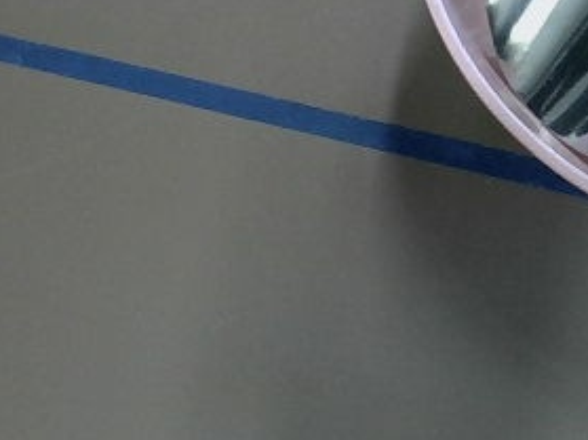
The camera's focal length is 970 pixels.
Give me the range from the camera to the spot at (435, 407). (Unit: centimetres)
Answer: 33
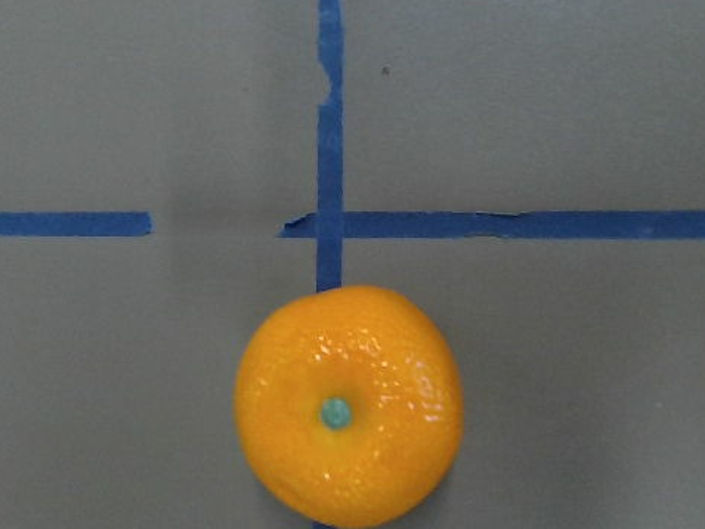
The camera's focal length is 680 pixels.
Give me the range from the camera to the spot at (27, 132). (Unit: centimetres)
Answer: 27
